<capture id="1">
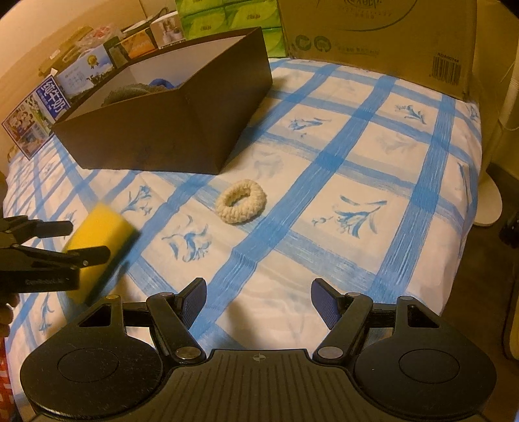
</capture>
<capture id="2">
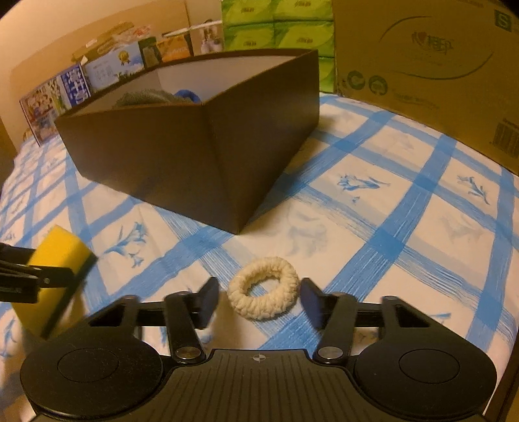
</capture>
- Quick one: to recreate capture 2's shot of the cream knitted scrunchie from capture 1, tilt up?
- Yes.
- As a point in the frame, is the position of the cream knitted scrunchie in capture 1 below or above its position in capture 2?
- Above.
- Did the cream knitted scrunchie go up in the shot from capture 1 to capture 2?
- No.
